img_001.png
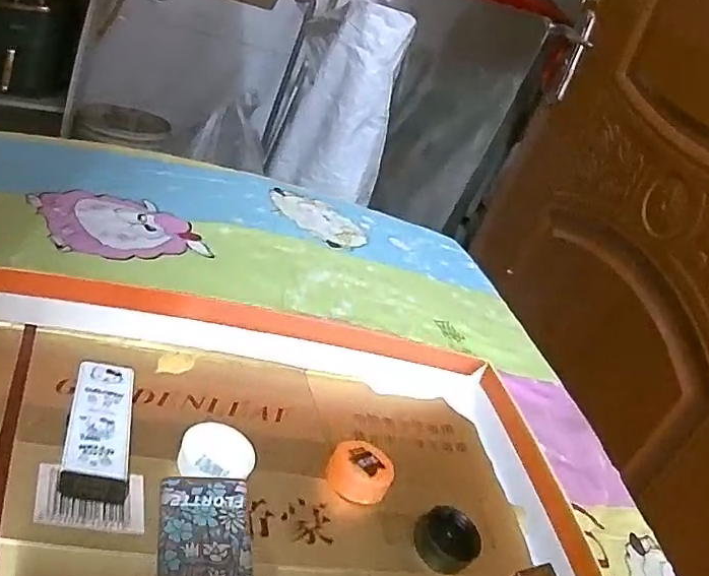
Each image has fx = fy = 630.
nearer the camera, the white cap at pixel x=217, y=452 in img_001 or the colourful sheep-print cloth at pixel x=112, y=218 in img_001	white cap
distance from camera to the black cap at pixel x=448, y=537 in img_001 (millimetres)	255
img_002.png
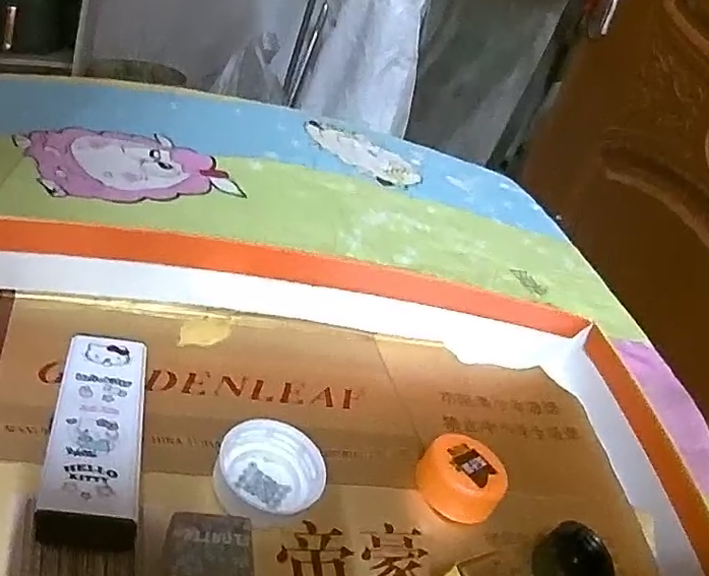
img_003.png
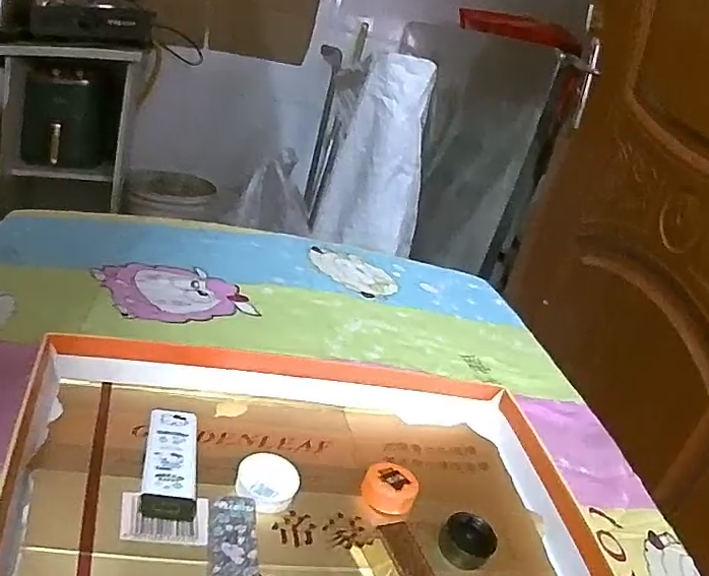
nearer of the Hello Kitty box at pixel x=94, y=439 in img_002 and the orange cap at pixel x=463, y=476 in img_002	Hello Kitty box
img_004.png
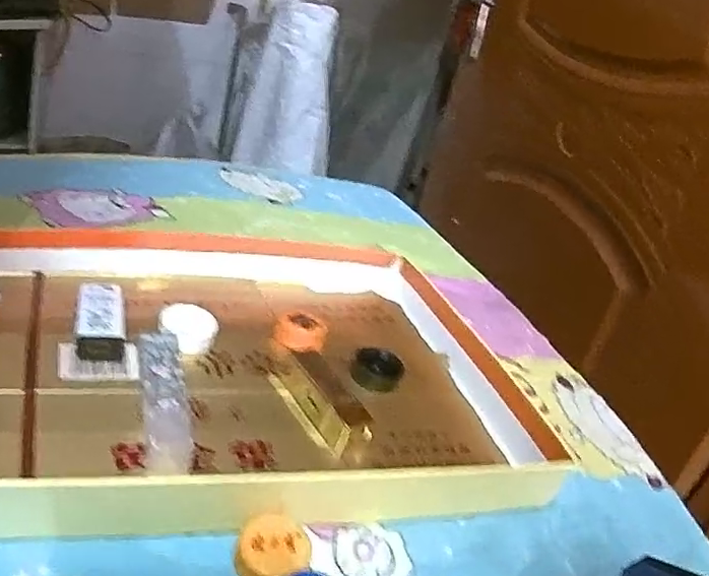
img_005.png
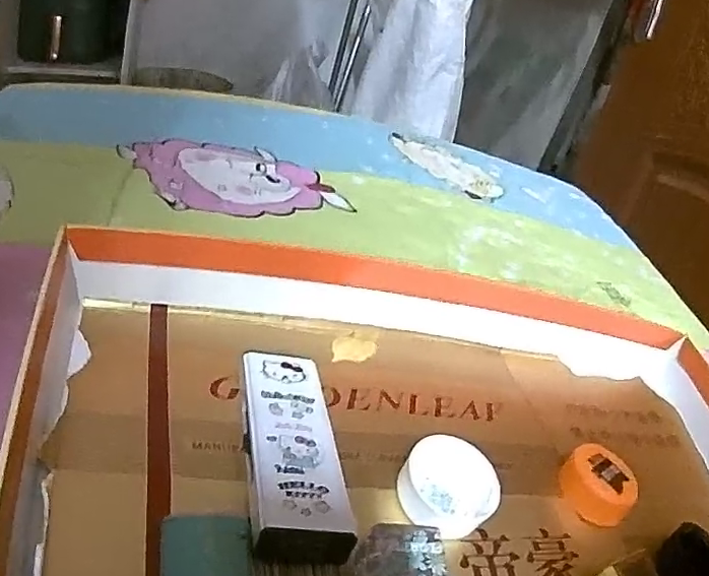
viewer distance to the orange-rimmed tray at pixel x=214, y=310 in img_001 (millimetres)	307
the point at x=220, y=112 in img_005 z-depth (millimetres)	455
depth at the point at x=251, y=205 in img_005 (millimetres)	327
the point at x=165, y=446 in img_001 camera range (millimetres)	246
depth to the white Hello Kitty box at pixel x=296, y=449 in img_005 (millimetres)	164
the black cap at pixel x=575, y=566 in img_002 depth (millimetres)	180
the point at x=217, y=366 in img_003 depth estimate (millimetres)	359
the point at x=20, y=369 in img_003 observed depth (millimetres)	336
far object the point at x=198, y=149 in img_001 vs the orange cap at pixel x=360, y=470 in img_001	point at x=198, y=149 in img_001
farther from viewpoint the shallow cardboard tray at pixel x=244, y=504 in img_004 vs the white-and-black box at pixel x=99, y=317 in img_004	white-and-black box
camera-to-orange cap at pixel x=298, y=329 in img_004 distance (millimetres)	357
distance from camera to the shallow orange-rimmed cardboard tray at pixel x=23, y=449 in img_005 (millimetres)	133
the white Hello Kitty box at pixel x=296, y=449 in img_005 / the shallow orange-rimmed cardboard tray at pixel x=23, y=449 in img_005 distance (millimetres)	72
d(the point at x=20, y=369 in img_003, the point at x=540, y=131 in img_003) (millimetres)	1153
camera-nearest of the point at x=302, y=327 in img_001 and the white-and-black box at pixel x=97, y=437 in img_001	white-and-black box at pixel x=97, y=437 in img_001
